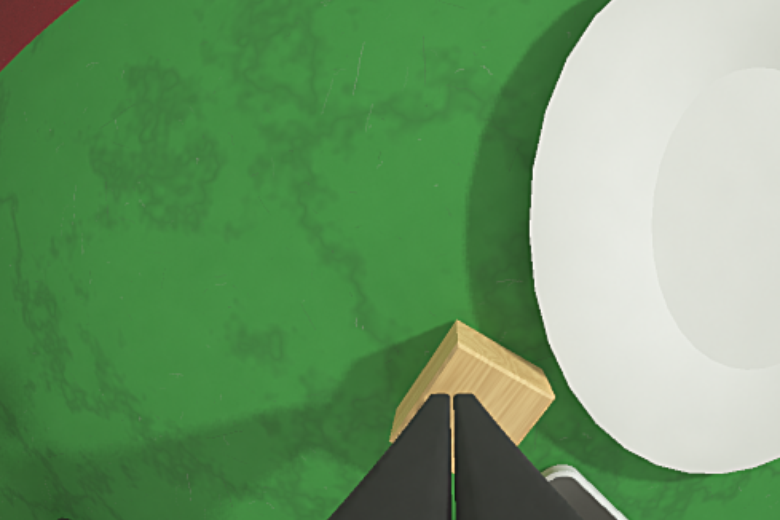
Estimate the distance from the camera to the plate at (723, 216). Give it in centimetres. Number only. 16.4
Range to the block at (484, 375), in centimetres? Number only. 15.0
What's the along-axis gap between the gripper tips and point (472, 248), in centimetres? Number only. 4.3
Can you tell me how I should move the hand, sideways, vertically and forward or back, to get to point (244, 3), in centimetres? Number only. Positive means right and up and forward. -8.9, 14.9, 5.8
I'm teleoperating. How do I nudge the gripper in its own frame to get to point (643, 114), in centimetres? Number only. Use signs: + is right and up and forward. 7.4, 9.9, 4.1
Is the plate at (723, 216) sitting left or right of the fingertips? right
